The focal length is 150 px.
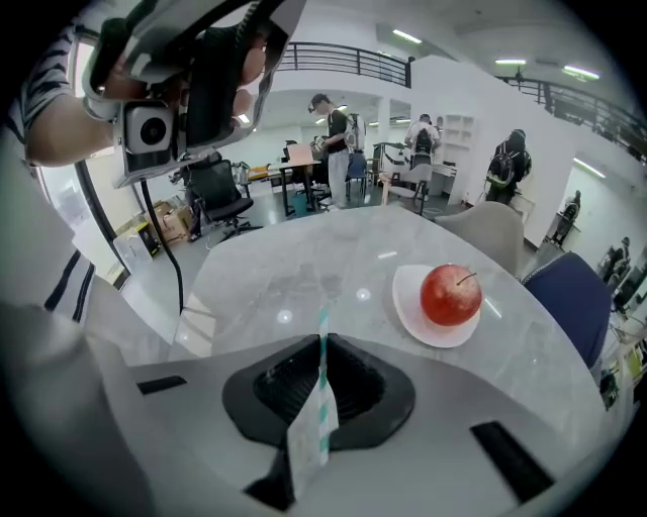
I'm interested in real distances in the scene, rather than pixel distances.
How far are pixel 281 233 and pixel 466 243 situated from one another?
511 mm

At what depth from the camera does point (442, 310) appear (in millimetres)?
153

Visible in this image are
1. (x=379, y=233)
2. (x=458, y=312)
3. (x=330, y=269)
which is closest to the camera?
(x=458, y=312)

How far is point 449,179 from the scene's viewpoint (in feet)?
9.01

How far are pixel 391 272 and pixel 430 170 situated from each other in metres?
2.05

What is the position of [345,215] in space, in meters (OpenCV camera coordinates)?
(0.065, -0.141, 0.474)

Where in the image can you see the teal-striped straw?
(321, 380)

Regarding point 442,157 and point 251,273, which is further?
point 442,157

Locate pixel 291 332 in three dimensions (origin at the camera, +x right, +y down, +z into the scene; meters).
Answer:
(-0.045, 0.100, 0.194)

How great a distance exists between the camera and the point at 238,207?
139.4 centimetres

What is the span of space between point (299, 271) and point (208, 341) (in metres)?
0.20

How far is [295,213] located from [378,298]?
2.31 meters

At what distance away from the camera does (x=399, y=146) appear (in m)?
2.81

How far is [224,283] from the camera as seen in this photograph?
27.2 centimetres

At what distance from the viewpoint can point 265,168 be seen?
18.944ft

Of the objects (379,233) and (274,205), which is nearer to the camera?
(379,233)

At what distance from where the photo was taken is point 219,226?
7.163 feet

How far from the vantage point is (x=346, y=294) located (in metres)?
0.24
